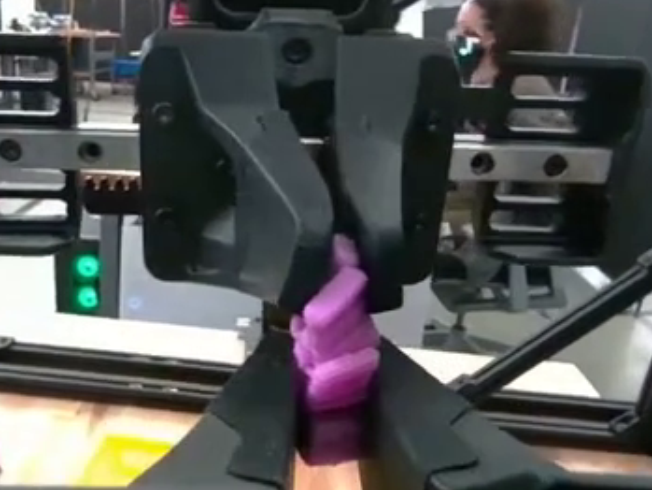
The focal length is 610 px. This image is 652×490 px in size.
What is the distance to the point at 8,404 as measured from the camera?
1.857ft

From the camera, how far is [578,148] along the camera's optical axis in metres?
0.172

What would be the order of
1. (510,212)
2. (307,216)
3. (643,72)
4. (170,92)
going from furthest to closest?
(510,212)
(643,72)
(170,92)
(307,216)

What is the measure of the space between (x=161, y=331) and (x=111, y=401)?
0.508 feet

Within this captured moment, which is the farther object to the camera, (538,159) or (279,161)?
(538,159)

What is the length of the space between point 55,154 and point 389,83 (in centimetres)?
8.6

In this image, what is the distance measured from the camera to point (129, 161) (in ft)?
0.508

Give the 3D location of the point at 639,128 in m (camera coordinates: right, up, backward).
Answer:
(0.083, 0.031, -0.172)

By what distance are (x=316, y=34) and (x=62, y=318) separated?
2.215ft

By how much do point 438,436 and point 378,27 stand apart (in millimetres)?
138

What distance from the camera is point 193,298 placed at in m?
1.554

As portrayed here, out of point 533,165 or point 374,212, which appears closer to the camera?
point 374,212

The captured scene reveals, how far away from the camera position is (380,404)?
8.1 centimetres

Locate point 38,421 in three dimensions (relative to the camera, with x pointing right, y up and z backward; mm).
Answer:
(-276, -170, -549)

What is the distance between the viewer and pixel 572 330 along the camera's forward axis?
592mm

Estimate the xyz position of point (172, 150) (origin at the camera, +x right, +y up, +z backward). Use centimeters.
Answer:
(-3.6, 2.2, -14.0)

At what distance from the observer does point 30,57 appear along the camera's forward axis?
149mm

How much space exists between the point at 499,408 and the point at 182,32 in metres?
0.609

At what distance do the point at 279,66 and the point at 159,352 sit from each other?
583 millimetres

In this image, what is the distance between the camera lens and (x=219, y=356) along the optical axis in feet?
2.303

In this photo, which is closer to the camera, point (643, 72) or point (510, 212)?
point (643, 72)

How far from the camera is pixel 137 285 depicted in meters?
1.611

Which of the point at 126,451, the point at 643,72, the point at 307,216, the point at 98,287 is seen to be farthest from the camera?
the point at 98,287
